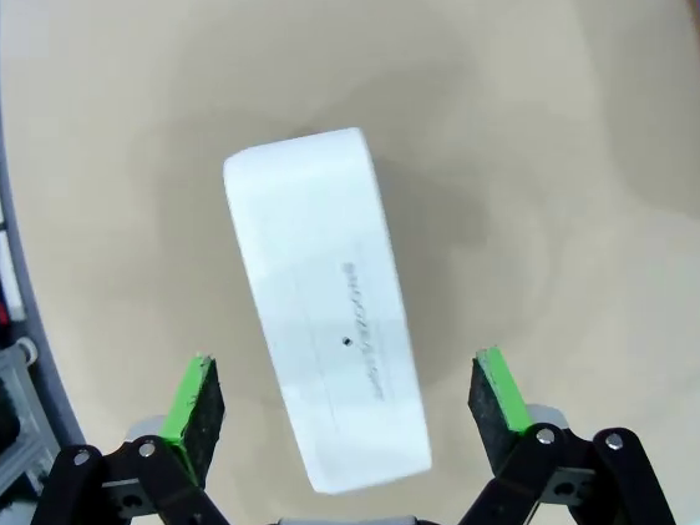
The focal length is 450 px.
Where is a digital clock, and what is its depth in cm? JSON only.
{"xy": [325, 307], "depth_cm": 14.2}
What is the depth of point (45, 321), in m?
0.219
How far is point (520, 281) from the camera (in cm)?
21.3
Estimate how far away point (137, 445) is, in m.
0.096
